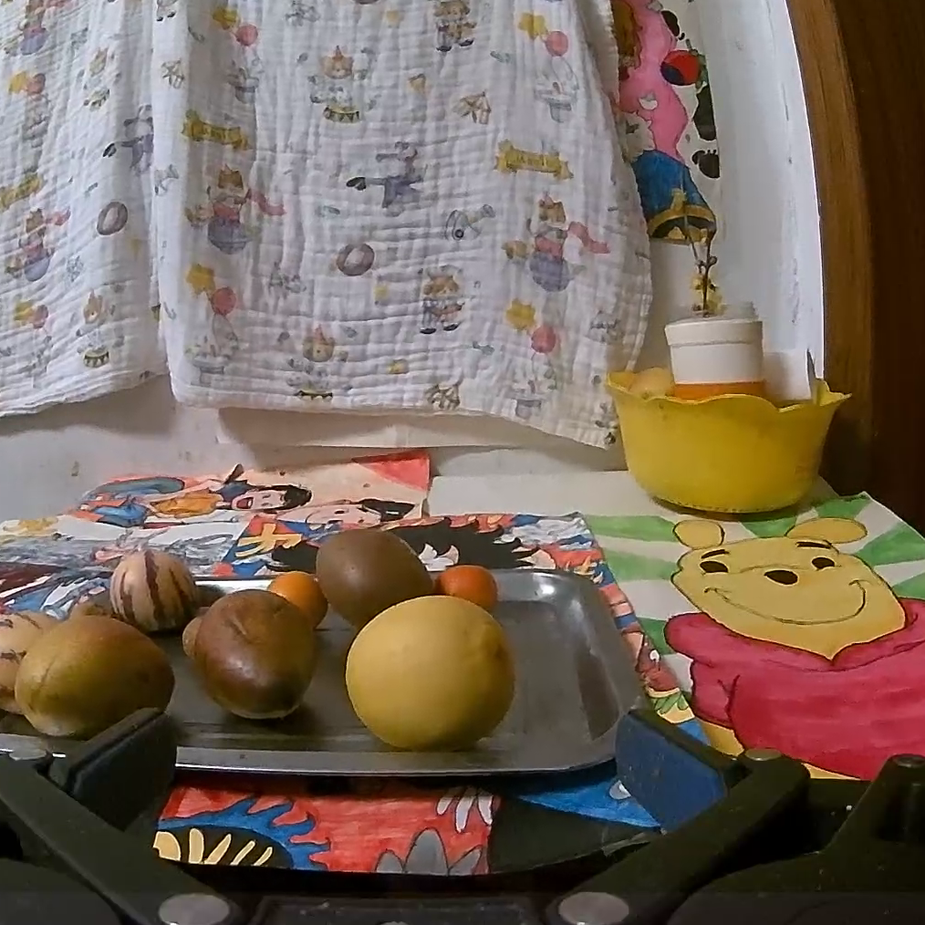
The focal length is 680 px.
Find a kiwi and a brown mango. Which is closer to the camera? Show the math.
Kiwi: at (375, 576), depth ≈ 33.7 cm
Brown mango: at (256, 652), depth ≈ 25.5 cm
Comparison: 25.5 < 33.7
Closer to the camera: brown mango
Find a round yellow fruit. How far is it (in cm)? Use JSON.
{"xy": [430, 672], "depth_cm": 22.2}
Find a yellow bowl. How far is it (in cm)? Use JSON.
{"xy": [722, 452], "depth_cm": 45.8}
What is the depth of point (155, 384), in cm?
69.6
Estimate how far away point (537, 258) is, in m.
0.578
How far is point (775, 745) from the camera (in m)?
0.232
